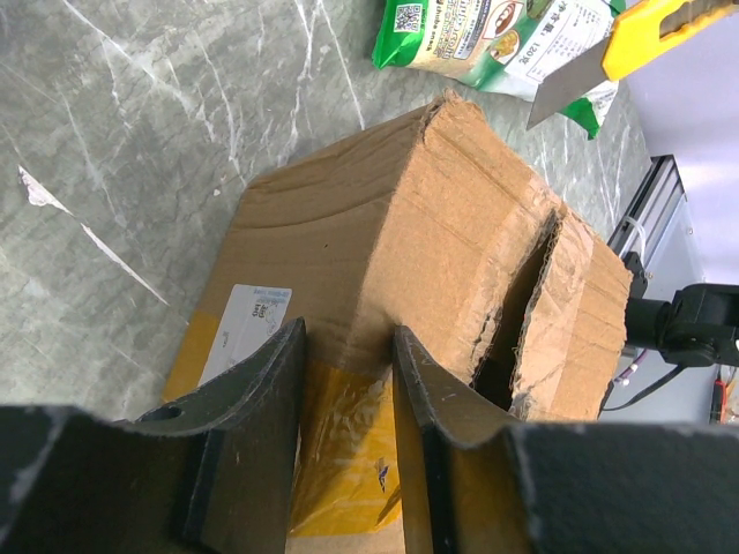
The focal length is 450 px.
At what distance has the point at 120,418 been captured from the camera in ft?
0.867

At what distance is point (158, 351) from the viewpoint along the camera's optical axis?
10.50 inches

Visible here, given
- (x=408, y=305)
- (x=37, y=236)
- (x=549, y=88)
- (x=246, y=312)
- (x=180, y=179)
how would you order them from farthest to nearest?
(x=180, y=179), (x=37, y=236), (x=246, y=312), (x=549, y=88), (x=408, y=305)

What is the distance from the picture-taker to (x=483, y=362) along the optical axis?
0.559 feet

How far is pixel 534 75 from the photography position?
1.247 feet

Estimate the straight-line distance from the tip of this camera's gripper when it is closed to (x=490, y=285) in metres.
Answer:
0.057

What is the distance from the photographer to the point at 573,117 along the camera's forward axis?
0.442m

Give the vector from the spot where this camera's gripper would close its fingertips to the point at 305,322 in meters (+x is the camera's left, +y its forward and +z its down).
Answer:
(0.015, 0.004, -0.003)

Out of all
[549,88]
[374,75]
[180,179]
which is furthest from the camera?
[374,75]

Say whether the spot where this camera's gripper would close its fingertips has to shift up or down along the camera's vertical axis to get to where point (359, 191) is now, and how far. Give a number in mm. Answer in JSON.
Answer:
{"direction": "up", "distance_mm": 48}

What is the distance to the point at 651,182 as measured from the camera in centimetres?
65.9

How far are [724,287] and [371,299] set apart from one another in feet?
1.681

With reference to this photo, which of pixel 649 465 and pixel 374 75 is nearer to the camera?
pixel 649 465

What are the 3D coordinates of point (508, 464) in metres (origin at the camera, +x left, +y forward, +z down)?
(-0.011, 0.034, 0.014)

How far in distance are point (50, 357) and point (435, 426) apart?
9.60 inches

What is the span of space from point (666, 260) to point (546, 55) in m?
0.490

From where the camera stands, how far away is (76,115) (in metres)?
0.235

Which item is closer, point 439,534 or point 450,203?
point 439,534

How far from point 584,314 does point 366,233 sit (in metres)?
0.115

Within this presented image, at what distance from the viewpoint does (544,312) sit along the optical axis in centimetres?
17.9

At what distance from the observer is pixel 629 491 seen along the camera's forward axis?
0.100ft

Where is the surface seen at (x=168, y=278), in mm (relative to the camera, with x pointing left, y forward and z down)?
(119, 267, -1)

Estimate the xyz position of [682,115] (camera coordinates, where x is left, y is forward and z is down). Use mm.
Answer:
(-446, 632, -232)

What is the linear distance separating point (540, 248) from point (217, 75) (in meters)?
0.219

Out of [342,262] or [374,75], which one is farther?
[374,75]

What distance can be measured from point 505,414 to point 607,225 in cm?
59.2

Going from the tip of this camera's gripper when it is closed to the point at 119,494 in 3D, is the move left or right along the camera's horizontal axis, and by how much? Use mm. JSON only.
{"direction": "left", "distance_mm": 18}
